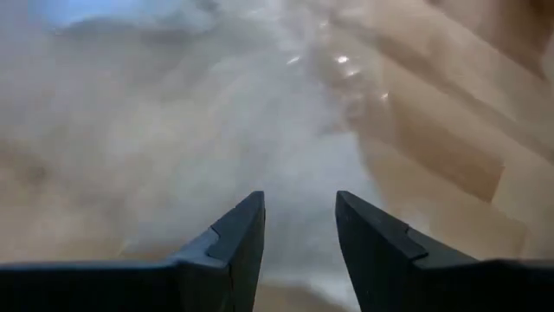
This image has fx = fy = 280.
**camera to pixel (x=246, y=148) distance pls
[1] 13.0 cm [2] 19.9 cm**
1

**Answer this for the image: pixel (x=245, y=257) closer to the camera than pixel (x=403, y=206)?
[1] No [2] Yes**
2

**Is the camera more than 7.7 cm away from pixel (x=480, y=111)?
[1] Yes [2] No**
1

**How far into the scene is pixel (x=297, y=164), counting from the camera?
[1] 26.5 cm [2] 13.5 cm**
2

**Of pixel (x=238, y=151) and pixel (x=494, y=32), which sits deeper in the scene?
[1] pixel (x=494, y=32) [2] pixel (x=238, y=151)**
1

